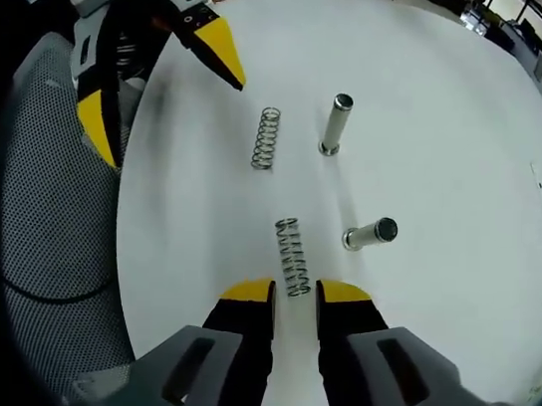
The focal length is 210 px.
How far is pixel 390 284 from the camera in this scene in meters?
0.128

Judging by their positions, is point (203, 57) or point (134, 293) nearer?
point (203, 57)

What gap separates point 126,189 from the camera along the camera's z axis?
171 millimetres

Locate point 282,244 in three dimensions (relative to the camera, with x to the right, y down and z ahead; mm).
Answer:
(8, 29, 144)

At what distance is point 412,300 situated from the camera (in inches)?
4.80

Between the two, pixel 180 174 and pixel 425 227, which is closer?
pixel 425 227

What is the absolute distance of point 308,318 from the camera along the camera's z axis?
0.421 feet

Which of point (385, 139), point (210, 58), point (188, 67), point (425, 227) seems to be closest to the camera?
point (210, 58)

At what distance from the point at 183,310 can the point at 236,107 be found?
179mm

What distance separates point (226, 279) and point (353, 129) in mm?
157

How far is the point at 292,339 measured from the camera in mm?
125

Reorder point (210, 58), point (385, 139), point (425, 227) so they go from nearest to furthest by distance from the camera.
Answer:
point (210, 58)
point (425, 227)
point (385, 139)

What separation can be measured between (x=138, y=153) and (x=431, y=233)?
0.912 ft

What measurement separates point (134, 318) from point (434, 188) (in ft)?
0.948

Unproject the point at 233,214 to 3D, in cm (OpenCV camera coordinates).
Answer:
(-2.7, 0.8, 15.3)

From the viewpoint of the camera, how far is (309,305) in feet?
0.429

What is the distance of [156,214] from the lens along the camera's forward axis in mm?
160

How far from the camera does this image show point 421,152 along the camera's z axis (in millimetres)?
153

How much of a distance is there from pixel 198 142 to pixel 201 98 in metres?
0.057

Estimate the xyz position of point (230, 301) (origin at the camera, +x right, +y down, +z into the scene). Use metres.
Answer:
(-0.019, 0.045, 0.087)

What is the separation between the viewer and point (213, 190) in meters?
0.160

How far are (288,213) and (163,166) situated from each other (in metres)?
0.118
